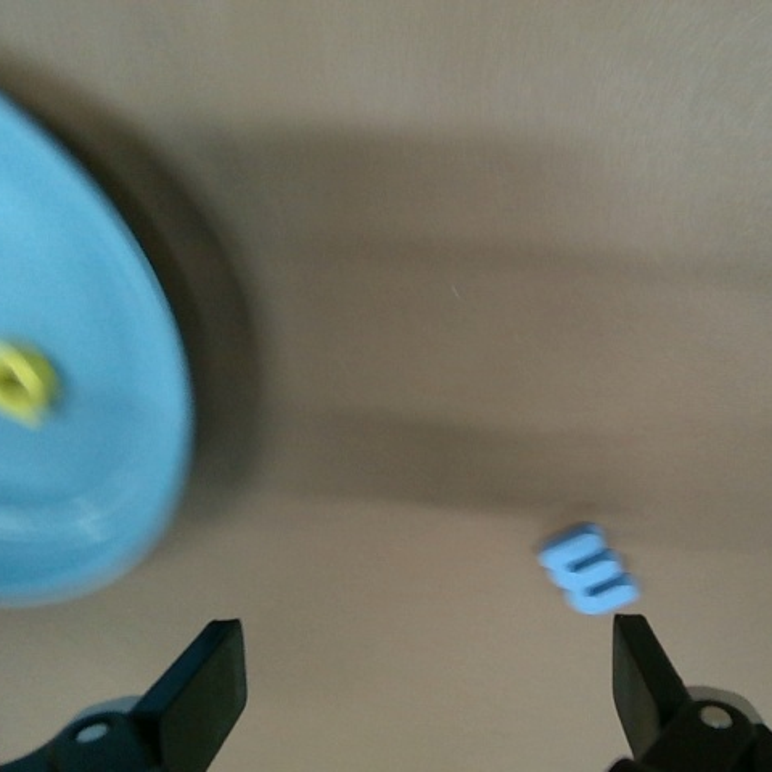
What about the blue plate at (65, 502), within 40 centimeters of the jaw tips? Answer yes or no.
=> yes
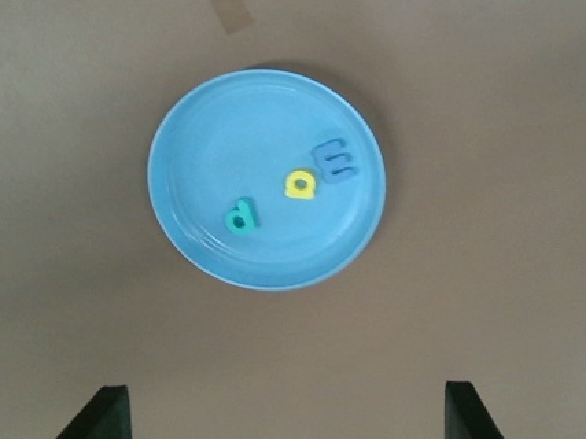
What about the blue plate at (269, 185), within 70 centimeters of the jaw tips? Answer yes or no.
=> yes
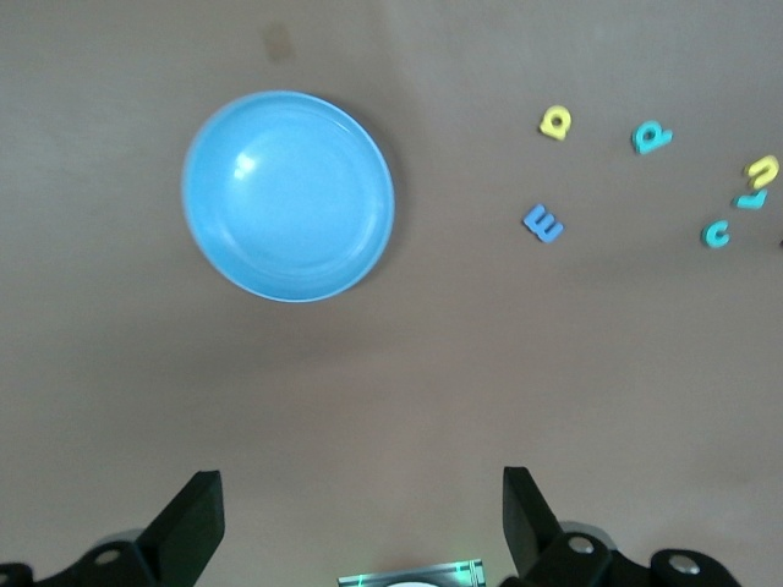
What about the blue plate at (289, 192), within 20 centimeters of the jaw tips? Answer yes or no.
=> no
